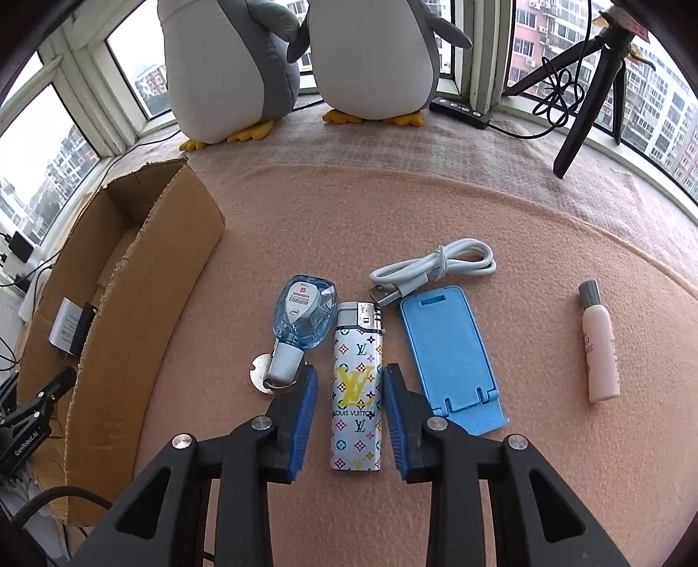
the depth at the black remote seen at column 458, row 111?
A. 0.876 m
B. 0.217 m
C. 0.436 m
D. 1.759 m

B.

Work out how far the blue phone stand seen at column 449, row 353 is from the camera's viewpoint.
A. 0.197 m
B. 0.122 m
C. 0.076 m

B.

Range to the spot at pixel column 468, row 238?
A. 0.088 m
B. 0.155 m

B.

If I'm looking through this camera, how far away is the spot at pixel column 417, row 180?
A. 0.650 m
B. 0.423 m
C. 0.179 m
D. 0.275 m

C.

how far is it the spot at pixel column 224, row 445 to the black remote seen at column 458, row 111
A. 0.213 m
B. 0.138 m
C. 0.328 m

C.

